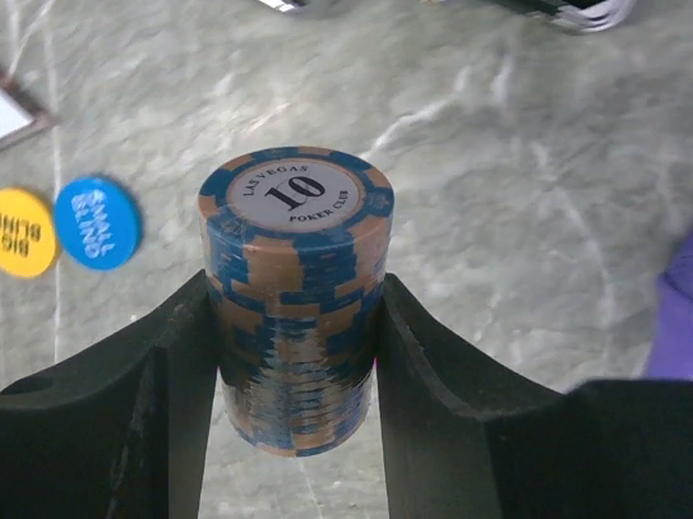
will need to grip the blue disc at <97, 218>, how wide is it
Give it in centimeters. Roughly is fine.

5

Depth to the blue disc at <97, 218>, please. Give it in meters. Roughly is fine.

0.29

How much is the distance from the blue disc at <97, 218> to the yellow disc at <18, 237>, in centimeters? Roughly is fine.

5

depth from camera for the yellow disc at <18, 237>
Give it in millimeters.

301

